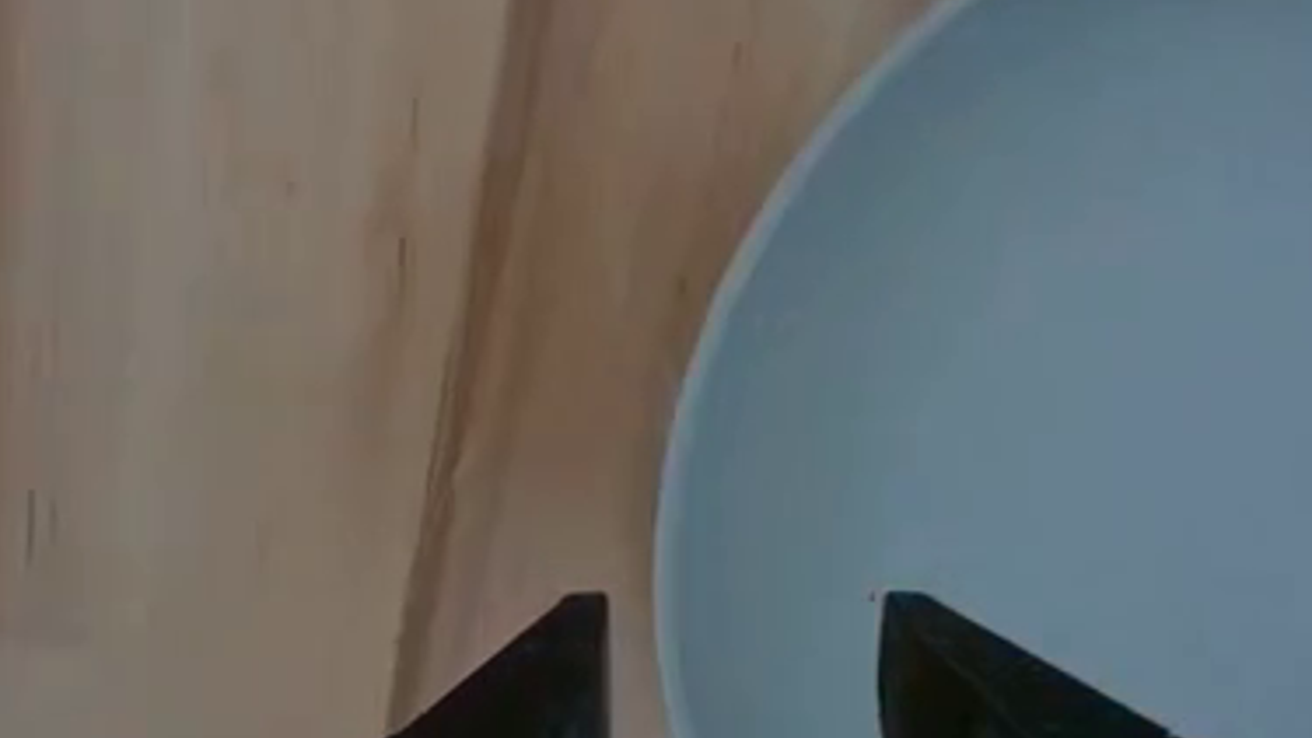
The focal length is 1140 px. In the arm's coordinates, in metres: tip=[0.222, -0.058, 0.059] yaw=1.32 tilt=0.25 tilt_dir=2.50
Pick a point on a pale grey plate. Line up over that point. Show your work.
Pale grey plate: at (1236, 344)
Spot straight below the gripper: (689, 538)
Gap right in the image ≈ 0.092 m
Gap up in the image ≈ 0.028 m
Image right, in the arm's axes = (cos(yaw), sin(yaw)) = (cos(1.32), sin(1.32)) = (0.248, 0.969)
Image up, in the arm's axes = (-sin(yaw), cos(yaw)) = (-0.969, 0.248)
Move = gap right · image right + gap up · image up = 0.092 · (0.248, 0.969) + 0.028 · (-0.969, 0.248) = (-0.004, 0.096) m
New position = tip + move = (0.222, -0.058) + (-0.004, 0.096) = (0.218, 0.038) m
Length of the move = √((-0.004)² + 0.096²) = 0.096 m
Lined up already (within 0.02 m)? 0.096 ≥ 0.02, so no
